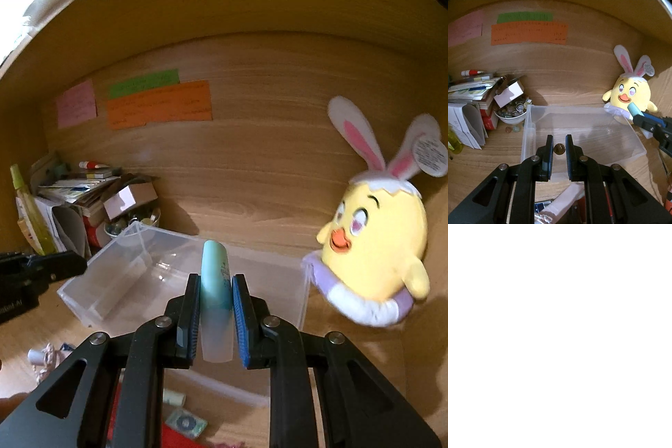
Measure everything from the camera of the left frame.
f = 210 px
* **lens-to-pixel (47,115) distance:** 13.6 inches
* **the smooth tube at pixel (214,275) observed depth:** 4.3 inches
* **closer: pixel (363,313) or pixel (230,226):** pixel (363,313)
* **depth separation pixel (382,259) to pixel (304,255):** 7.9 inches
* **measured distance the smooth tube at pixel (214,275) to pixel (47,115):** 23.1 inches
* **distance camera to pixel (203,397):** 6.5 inches
